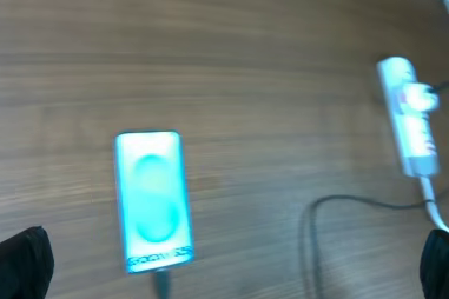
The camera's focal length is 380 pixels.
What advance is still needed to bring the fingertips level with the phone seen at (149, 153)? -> Approximately 28.7 centimeters.
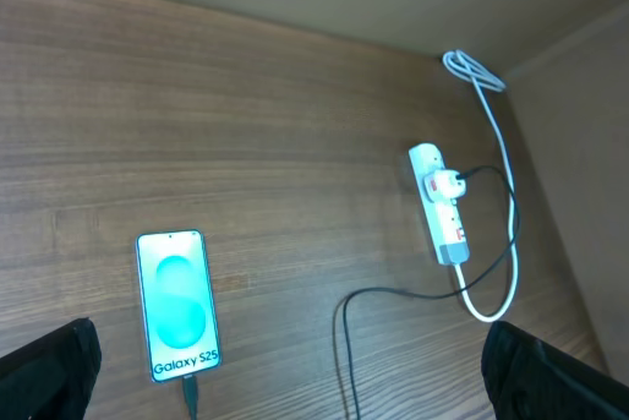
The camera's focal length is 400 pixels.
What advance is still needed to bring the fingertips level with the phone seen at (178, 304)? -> Approximately 24.7 centimeters.
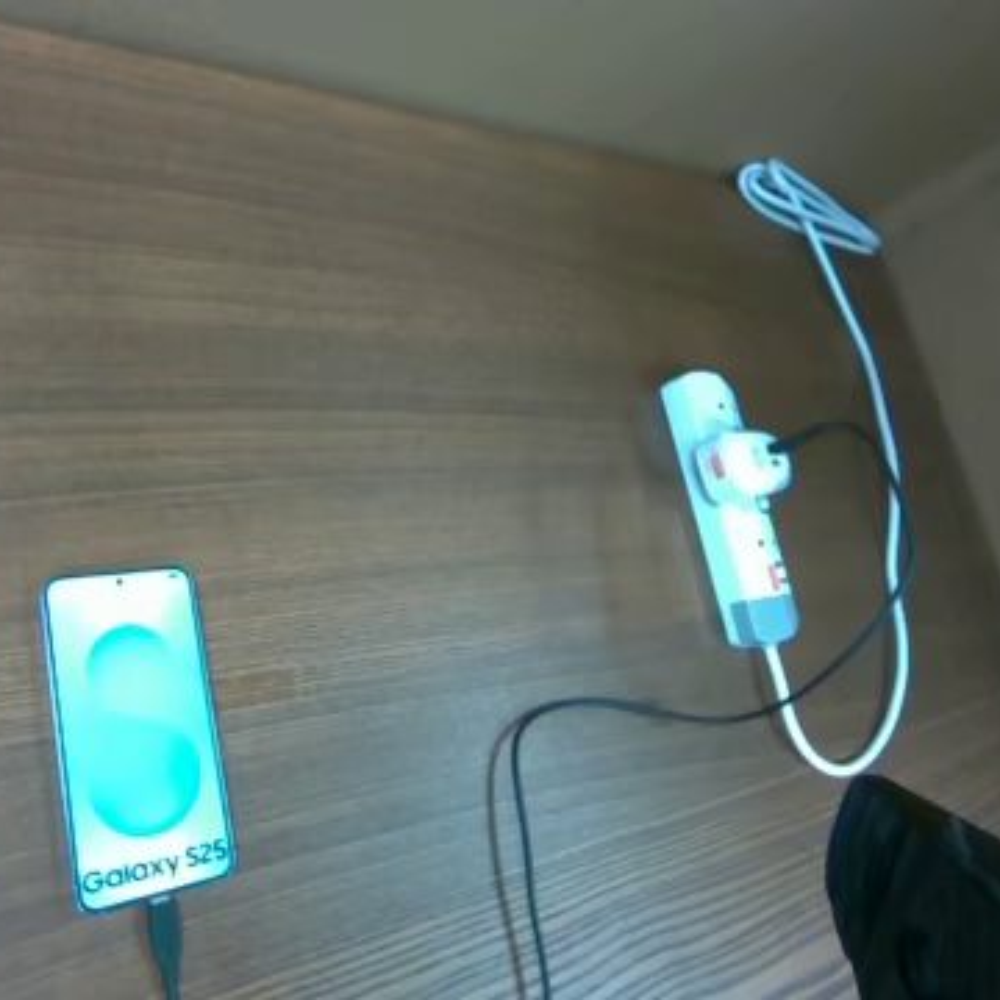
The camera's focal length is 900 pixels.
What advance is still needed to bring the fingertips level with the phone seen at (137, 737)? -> Approximately 24.6 centimeters.
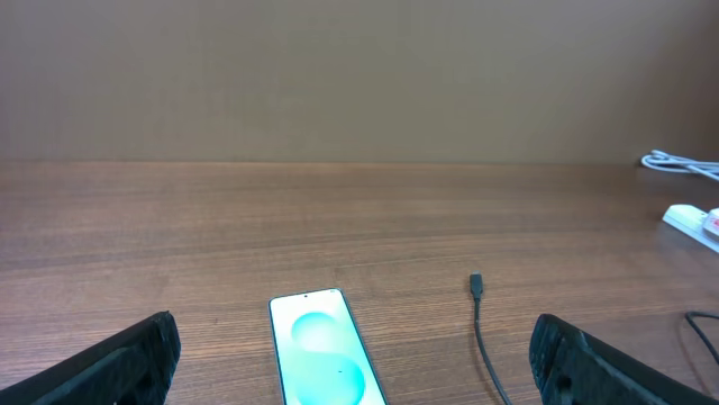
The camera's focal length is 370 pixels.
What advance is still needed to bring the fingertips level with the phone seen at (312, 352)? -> Approximately 13.1 centimeters.
